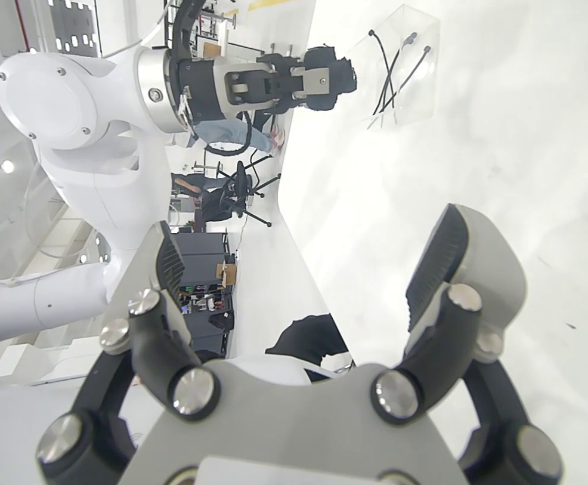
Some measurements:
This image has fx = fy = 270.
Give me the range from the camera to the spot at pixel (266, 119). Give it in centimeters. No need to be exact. ~273 cm
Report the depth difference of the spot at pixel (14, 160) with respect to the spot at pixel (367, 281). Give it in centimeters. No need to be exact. ~436 cm
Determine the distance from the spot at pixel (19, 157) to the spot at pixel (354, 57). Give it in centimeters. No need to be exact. ~692 cm
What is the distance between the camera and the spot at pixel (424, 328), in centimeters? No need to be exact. ~8 cm
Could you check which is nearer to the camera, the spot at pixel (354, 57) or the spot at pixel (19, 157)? The spot at pixel (354, 57)
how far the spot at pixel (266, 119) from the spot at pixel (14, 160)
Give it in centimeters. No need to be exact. ~512 cm
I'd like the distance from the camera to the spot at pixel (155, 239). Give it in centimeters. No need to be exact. ~10 cm
